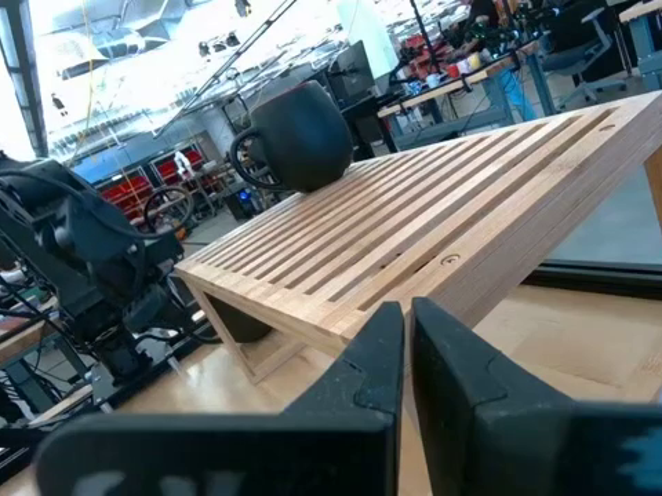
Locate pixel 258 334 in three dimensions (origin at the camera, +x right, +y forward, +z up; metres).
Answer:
(-0.102, 0.647, -0.123)

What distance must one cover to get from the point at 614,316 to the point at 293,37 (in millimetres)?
5036

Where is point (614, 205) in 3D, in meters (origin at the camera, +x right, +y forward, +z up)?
(1.410, 2.130, 0.209)

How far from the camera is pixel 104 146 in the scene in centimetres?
456.1

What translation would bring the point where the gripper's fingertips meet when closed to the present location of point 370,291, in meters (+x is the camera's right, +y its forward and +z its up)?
(-0.001, 0.088, -0.001)

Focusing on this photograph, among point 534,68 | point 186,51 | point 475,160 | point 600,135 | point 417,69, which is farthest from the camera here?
point 186,51

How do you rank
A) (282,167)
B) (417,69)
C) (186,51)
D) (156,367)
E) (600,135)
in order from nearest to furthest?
1. (600,135)
2. (282,167)
3. (156,367)
4. (417,69)
5. (186,51)

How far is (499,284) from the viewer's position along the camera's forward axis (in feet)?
0.63

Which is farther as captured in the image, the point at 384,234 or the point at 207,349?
the point at 207,349

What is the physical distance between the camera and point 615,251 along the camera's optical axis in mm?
1814

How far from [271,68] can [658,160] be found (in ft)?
16.40

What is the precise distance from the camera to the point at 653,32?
223.7 centimetres

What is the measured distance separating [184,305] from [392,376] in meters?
0.60

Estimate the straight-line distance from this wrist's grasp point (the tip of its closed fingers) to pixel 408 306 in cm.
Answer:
6.3

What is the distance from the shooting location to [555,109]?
3142mm

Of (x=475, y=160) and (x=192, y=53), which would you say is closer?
(x=475, y=160)

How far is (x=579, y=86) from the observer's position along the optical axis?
3.59 m

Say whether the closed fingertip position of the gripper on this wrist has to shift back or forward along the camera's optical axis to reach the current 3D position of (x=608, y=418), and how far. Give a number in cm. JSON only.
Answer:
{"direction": "back", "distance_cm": 7.3}

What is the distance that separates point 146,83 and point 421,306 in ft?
16.84

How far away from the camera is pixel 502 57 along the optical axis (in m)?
2.63

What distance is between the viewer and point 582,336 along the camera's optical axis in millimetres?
343

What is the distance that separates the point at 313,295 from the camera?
0.743 ft

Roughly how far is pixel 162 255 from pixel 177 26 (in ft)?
15.64

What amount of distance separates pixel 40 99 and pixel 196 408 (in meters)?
4.74

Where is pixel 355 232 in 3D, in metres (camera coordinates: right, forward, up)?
(0.016, 0.291, 0.010)

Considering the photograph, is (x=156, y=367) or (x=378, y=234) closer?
(x=378, y=234)

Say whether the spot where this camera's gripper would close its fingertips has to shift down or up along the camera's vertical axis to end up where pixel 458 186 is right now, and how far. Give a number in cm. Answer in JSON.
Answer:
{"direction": "up", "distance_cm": 5.7}
